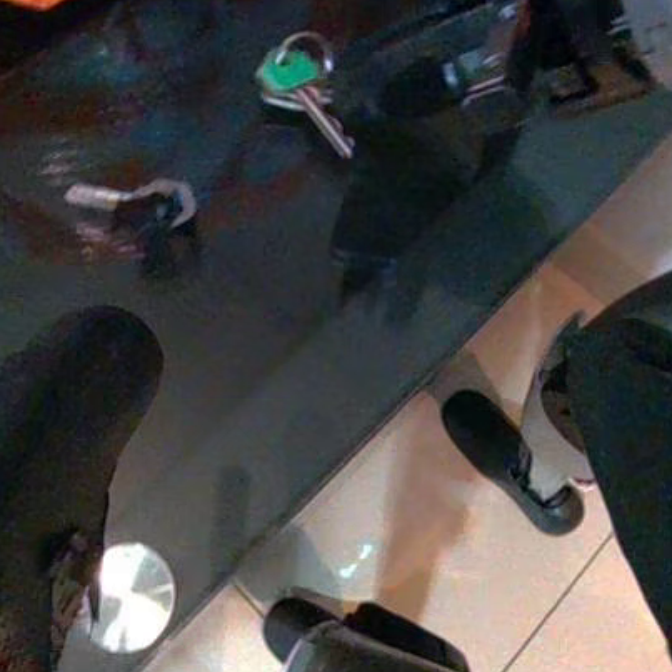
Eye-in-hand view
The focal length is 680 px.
In real life, the green tag at (292,74) is about 0.9 inches long.
Edge to edge, the green tag at (292,74) spans 0.6 inches.
The distance between the camera and the green tag at (292,74) comes out to 10.0 inches.
